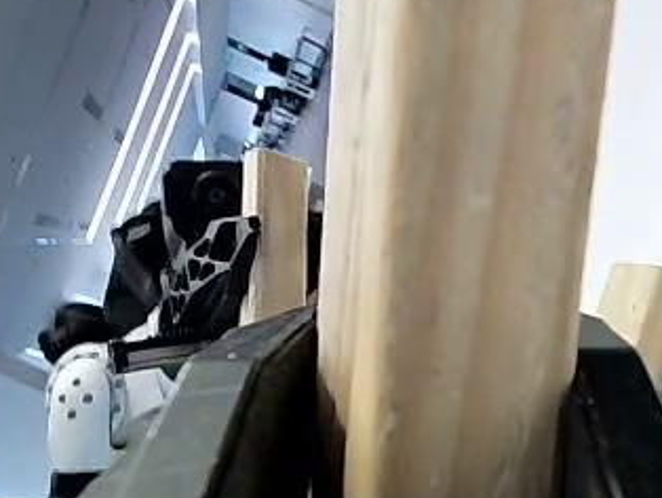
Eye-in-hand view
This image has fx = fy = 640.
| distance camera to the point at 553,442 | 6.5 centimetres. |
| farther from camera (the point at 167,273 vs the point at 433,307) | The point at 167,273. |
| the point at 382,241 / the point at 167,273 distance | 25.8 centimetres. |
